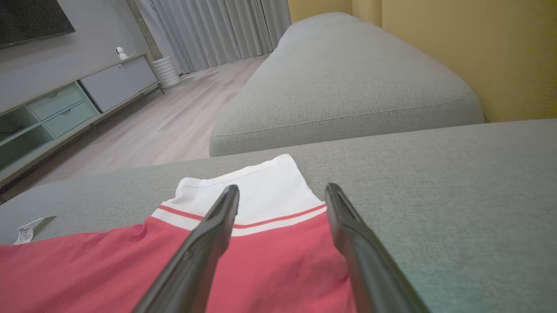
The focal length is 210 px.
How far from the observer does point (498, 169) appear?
6.61 inches

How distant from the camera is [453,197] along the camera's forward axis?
0.507ft

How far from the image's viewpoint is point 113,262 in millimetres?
167

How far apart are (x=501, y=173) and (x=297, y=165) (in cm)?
17.3

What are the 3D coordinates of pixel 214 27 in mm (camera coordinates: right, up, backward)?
(-922, 2115, -3040)

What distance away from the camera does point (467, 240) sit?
12.7cm

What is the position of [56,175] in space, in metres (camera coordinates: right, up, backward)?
(-1.559, -0.009, -1.447)

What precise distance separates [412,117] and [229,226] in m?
0.388

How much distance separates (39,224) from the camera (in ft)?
0.862

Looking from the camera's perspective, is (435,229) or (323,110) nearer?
(435,229)

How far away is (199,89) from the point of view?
2.390 m

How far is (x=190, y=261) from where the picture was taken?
0.066m

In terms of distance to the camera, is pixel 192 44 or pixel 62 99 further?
pixel 192 44

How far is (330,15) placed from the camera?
1622 mm

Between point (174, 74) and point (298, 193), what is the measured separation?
332.8cm

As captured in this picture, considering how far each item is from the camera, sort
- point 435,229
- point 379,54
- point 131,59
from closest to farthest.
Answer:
point 435,229 < point 379,54 < point 131,59

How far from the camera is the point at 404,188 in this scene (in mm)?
173

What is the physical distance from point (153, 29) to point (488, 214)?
3958 millimetres

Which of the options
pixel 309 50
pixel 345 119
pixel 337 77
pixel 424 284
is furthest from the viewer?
pixel 309 50

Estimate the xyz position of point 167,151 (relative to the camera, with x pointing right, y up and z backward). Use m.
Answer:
(-0.672, 0.134, -1.288)

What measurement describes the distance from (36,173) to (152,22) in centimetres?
254.1

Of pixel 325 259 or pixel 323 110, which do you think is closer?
pixel 325 259

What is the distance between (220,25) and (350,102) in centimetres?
342.5
